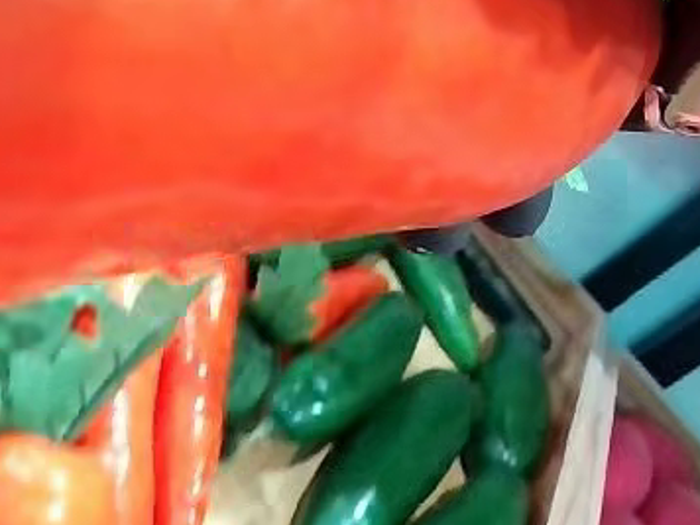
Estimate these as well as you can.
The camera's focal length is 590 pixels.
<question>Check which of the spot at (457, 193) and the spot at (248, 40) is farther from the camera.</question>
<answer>The spot at (457, 193)</answer>
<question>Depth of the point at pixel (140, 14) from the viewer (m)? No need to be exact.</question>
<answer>0.04 metres</answer>
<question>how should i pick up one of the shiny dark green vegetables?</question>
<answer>grip it gently around the middle so you don't bruise or squash it.</answer>
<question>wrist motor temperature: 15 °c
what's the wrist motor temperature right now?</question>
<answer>the wrist motor is at 15 °c.</answer>
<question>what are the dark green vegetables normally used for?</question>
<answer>cooking and eating</answer>
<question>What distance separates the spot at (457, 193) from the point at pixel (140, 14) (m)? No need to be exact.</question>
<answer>0.05 metres</answer>
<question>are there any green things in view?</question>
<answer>yes, there are several green things in view.</answer>
